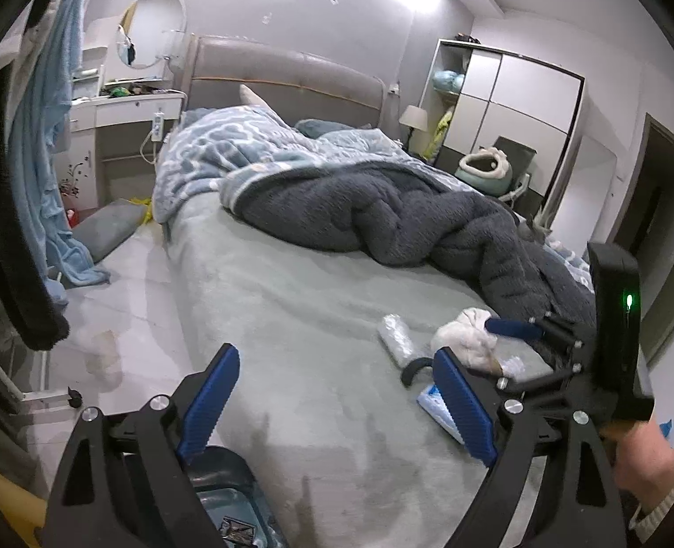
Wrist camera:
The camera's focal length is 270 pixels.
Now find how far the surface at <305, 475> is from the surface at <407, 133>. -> 2.72 m.
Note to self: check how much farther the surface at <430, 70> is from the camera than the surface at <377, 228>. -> 1.61 m.
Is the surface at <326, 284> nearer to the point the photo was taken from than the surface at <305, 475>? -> No.
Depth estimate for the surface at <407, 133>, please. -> 2.33 m.
